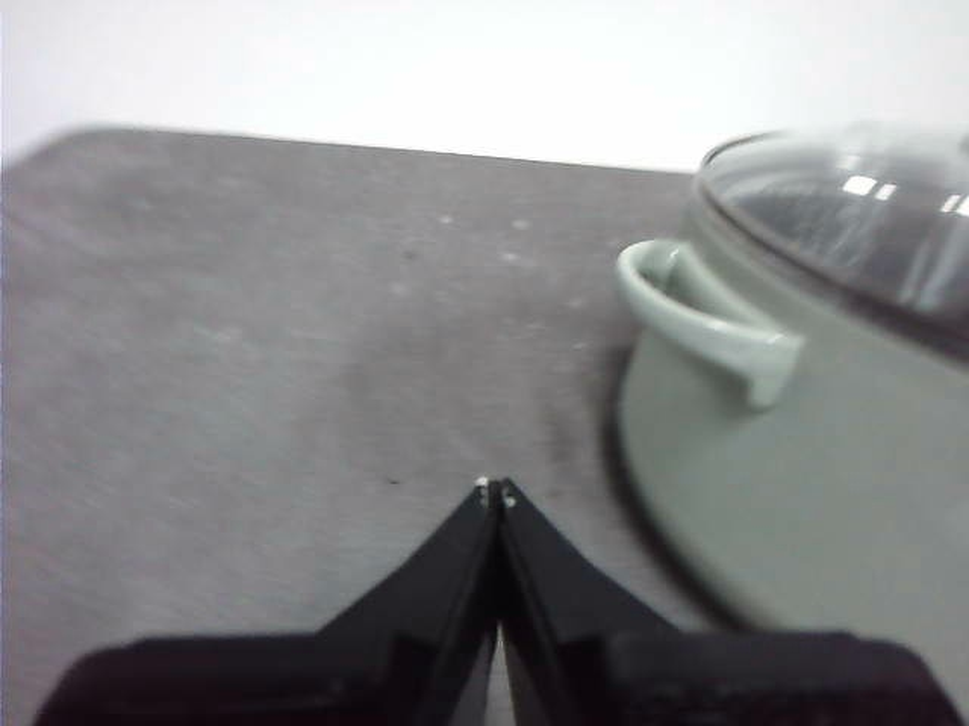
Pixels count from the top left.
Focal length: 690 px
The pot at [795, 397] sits 11.5 cm from the gripper's fingertips.
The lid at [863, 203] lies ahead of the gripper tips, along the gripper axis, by 22.5 cm.
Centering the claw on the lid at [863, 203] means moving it 17.7 cm to the right and 2.8 cm up.
